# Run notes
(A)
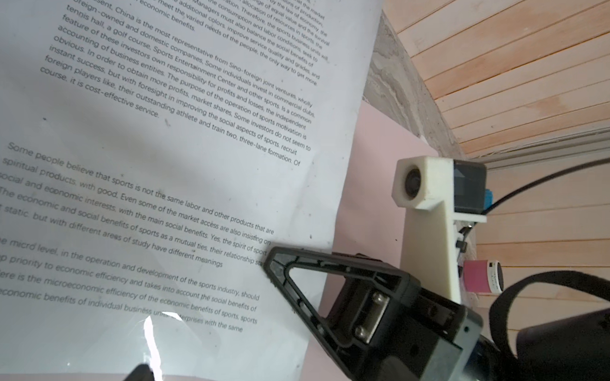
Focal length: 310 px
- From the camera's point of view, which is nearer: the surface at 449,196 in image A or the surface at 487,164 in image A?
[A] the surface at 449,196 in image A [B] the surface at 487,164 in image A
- A
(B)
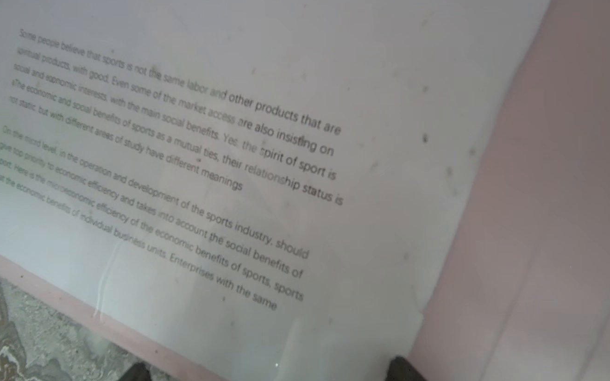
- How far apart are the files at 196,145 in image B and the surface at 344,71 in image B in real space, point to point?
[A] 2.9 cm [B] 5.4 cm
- B
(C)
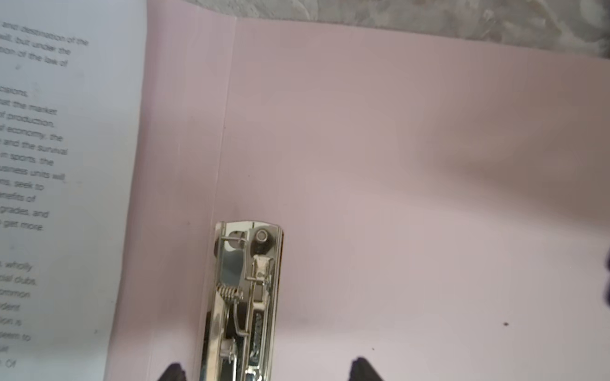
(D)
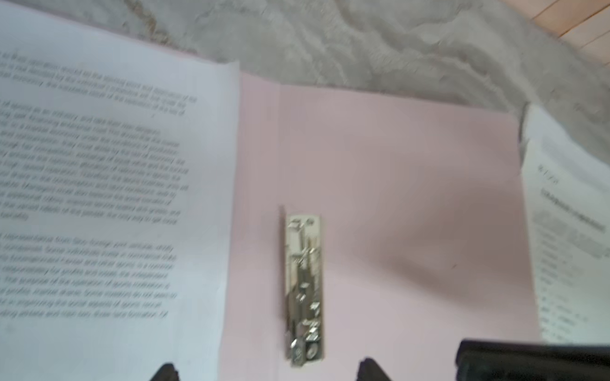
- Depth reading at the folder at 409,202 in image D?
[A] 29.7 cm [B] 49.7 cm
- A
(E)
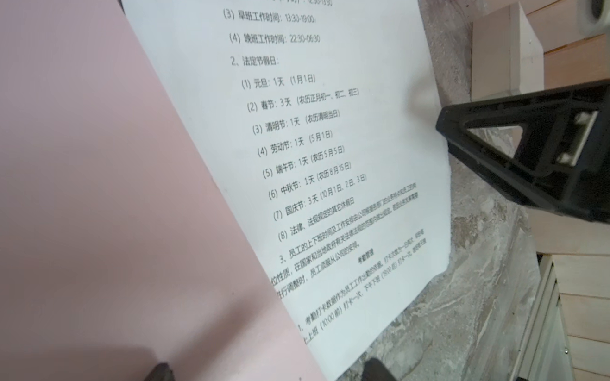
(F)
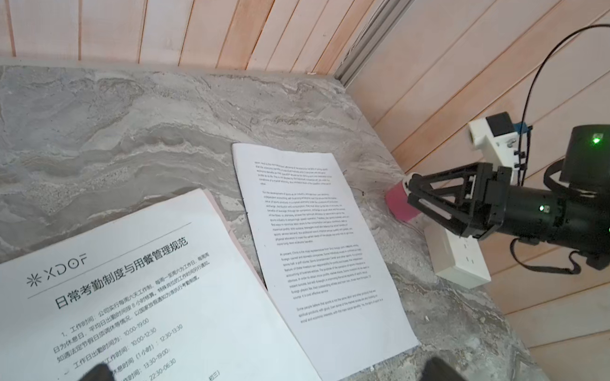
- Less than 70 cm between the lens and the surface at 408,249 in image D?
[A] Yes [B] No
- A
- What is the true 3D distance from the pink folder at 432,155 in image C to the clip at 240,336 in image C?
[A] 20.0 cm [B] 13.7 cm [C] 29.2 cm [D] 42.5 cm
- B
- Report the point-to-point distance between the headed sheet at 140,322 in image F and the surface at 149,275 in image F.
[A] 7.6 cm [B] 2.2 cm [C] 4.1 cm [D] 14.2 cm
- C
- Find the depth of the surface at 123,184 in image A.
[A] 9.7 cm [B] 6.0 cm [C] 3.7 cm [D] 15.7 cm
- D
